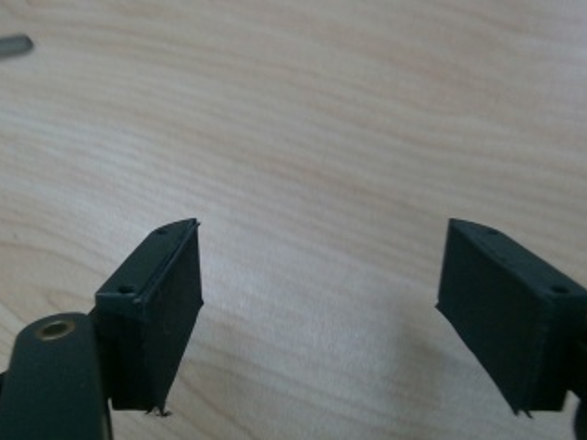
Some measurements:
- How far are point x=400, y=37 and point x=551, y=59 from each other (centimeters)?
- About 6.5cm
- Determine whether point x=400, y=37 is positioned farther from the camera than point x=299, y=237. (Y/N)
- Y
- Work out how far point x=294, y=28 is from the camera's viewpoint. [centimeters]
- About 19.0cm
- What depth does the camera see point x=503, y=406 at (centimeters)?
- About 10.9cm
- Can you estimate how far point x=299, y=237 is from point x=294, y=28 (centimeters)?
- About 11.2cm
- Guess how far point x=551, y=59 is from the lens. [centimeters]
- About 17.5cm
